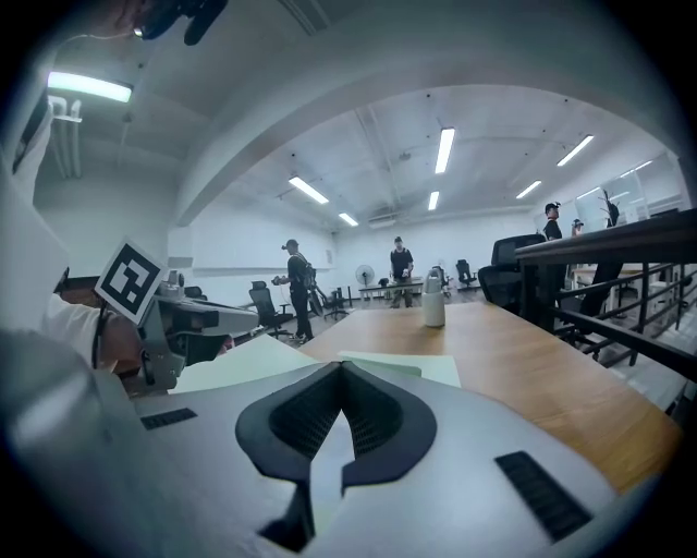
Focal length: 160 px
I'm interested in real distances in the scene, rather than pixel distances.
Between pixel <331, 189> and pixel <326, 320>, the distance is 3.22 m.
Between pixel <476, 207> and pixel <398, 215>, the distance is 2.83 m.
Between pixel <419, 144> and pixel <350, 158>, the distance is 1.49 m.
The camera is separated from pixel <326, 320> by 3.79 m.
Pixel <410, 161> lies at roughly 3.19 m from the camera.
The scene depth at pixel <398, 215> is 5.43 m.
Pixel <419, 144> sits 2.67 m from the camera.
